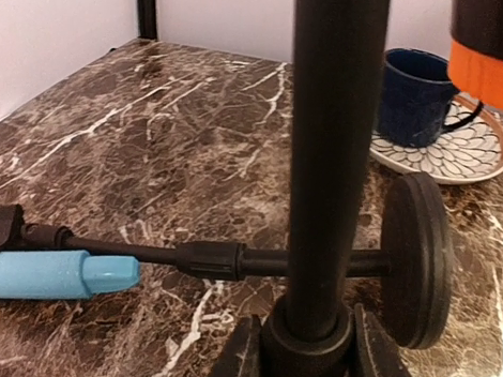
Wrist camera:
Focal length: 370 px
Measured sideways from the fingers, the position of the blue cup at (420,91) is 11.7 centimeters right.
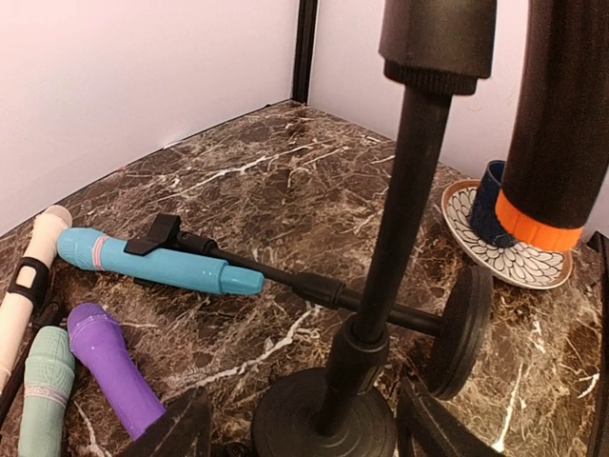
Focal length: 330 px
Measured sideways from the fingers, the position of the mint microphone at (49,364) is 19.5 centimeters left.
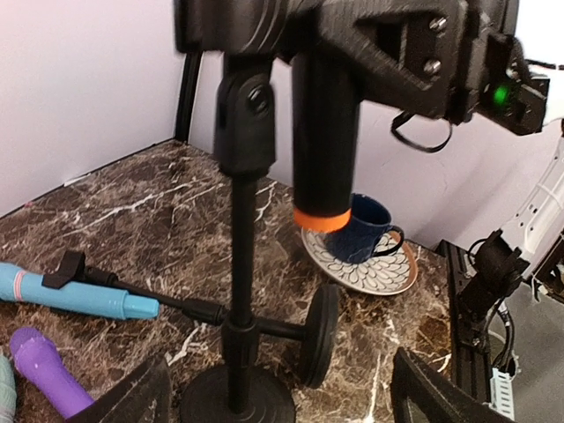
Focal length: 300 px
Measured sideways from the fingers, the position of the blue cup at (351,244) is 11.3 centimeters right.
